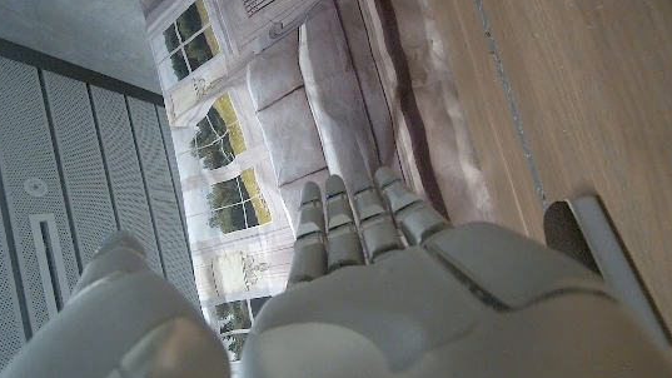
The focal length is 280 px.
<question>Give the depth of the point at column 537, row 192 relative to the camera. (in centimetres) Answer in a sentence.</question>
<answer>The point at column 537, row 192 has a depth from the camera of 35.8 cm.</answer>
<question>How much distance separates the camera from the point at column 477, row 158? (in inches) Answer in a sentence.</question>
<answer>In camera coordinates, the point at column 477, row 158 has a depth of 24.3 in.</answer>
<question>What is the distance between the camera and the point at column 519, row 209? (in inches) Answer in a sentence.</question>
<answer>The depth of the point at column 519, row 209 is 17.4 in.</answer>
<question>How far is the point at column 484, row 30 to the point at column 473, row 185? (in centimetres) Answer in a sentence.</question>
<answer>The vector from the point at column 484, row 30 to the point at column 473, row 185 has a length of 32.1 cm.</answer>
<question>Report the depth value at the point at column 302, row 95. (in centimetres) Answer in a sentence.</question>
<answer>Relative to the camera, the point at column 302, row 95 sits at a depth of 66.1 cm.</answer>
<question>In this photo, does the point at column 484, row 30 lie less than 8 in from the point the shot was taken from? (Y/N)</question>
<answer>N</answer>
